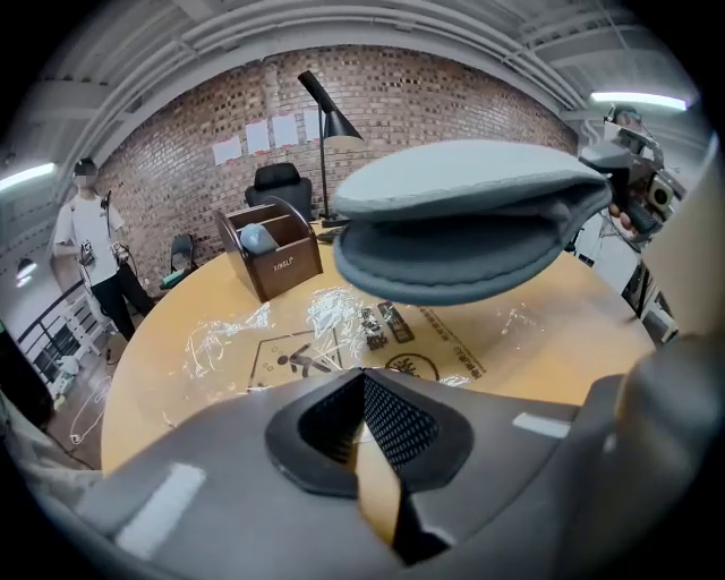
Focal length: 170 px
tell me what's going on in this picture a gripper's fisheye view of a round table with a clear printed plastic sheet or bag and a brown box on it, while a padded grey item is held up on the right in a brick-walled room.
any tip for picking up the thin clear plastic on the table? pinch a raised fold and lift slowly
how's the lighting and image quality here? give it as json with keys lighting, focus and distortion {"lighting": "bright indoor light", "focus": "mostly clear, a bit soft", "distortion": "strong fisheye with dark corners"}
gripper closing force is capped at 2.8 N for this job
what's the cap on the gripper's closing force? the closing force is capped at 2.8 N.
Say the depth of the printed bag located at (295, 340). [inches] 5.7 inches
